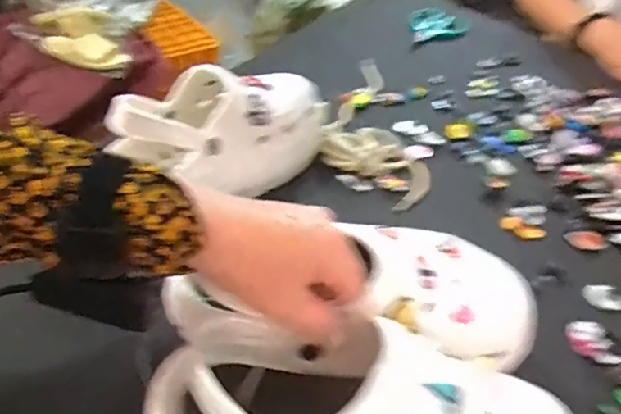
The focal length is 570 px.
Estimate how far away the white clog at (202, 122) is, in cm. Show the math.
Opposite edges: (105, 115), (322, 140)
Real size ≈ 20.9 cm
Size in the image = √((322 - 105)² + (140 - 115)²) = 218 px
Distance from the camera = focal length × real size / size in the image = 570 × 20.9 / 218 = 54.6 cm
